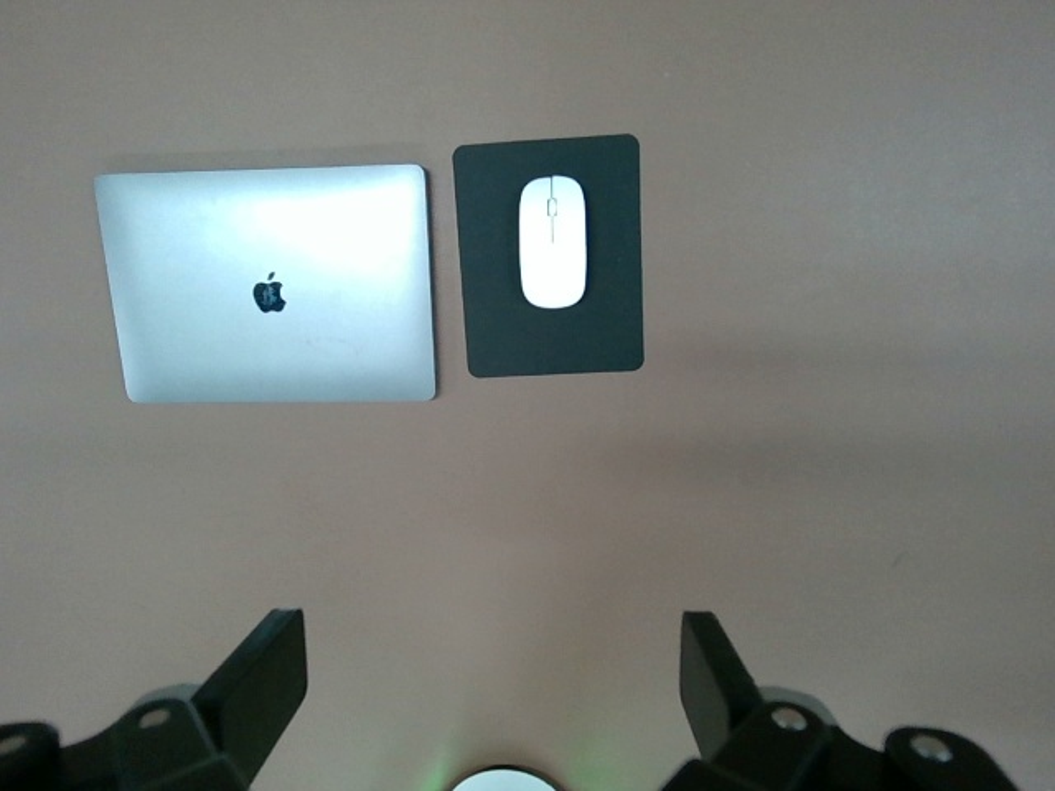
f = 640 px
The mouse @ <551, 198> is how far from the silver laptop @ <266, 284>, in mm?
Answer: 273 mm
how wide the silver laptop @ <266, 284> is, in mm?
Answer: 212 mm
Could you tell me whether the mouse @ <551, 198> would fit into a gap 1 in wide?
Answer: No
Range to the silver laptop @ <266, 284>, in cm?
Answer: 58.8 cm
